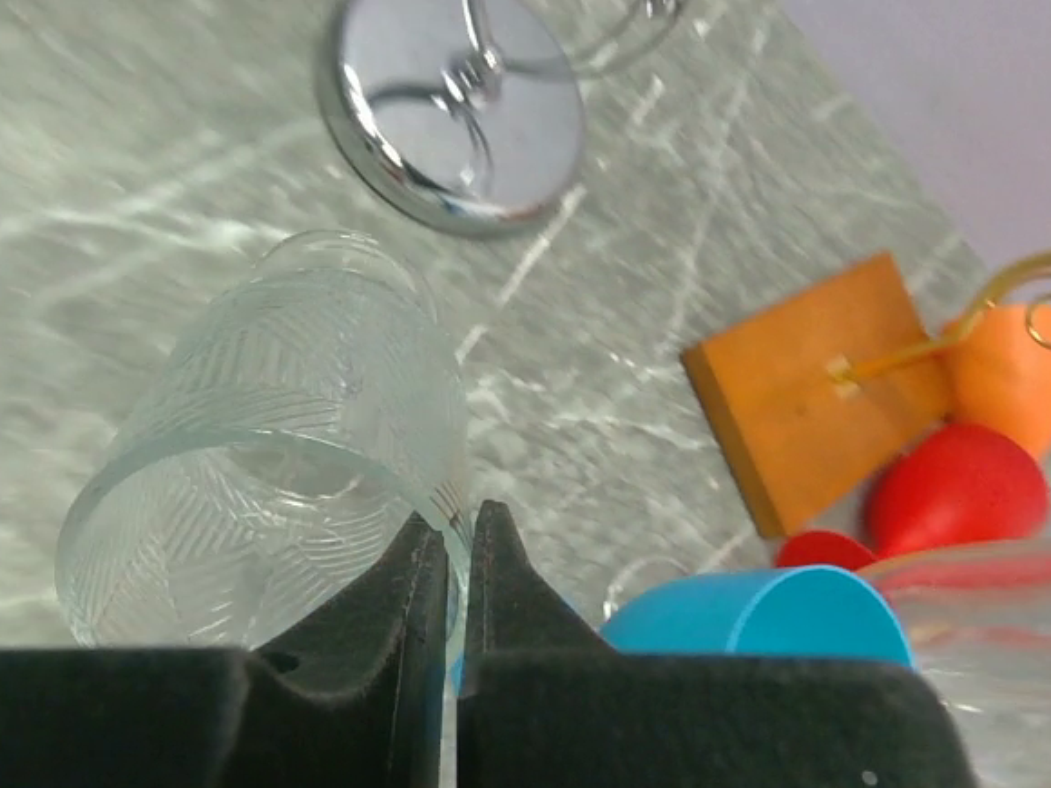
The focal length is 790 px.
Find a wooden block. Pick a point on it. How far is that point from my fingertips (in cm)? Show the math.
Where the fingertips would meet: pixel (464, 515), depth ≈ 14.9 cm
Wooden block: pixel (809, 430), depth ≈ 46.6 cm
Forward = object depth - fingertip depth = 46.6 - 14.9 = 31.7 cm
Right of the fingertips ≈ 19.3 cm
Down from the fingertips ≈ -1.1 cm
Distance = √(forward² + right² + down²) = √(31.7² + 19.3² + (-1.1)²) = 37.1 cm
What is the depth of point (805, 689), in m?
0.032
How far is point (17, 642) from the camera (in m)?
0.269
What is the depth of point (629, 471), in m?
0.418
